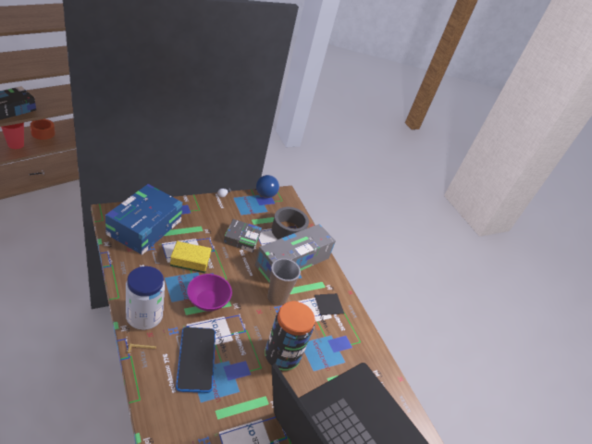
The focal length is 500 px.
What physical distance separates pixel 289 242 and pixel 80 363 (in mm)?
1003

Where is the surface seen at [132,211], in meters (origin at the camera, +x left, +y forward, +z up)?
(0.393, 1.197, 0.026)

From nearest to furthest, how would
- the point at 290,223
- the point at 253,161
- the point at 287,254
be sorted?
1. the point at 287,254
2. the point at 290,223
3. the point at 253,161

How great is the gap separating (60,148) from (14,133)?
19.2 cm

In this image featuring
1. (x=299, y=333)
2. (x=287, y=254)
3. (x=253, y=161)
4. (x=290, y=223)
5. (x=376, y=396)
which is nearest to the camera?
(x=299, y=333)

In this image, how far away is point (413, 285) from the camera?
7.821ft

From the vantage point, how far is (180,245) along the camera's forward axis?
119.4 cm

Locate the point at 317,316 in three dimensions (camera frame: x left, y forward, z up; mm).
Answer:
(-51, 1174, -224)

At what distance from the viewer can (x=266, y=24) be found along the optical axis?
1.366m

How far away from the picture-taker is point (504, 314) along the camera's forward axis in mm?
2378

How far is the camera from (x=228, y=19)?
131.4 cm

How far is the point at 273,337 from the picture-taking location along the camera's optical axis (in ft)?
3.288

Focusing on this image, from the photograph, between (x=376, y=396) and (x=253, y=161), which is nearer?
(x=376, y=396)

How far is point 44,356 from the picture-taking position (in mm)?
1733

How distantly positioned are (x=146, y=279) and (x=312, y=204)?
1724 mm

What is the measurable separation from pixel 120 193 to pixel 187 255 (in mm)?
527

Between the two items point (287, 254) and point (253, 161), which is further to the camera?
point (253, 161)

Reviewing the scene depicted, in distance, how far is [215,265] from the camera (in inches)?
47.93

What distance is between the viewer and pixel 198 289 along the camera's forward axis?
1.142 metres

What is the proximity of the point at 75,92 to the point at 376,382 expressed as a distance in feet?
3.393

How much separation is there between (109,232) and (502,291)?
199.1 centimetres

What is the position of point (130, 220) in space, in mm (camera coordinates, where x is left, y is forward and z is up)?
(390, 1174, 3)
